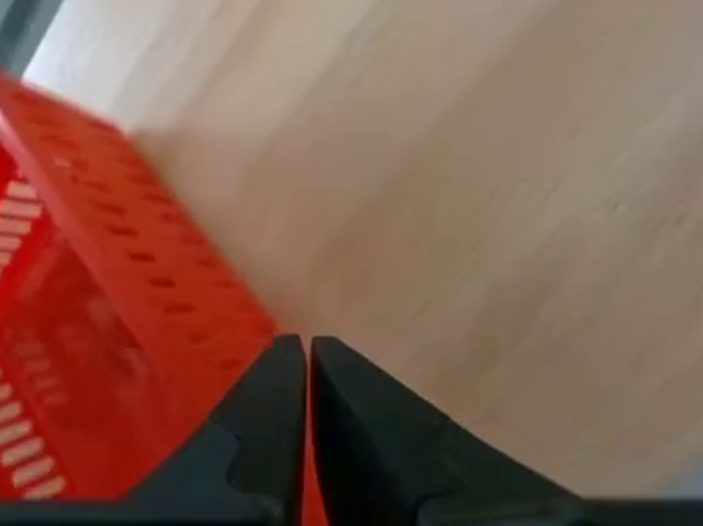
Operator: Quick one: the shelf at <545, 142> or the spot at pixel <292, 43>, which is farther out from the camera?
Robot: The spot at pixel <292, 43>.
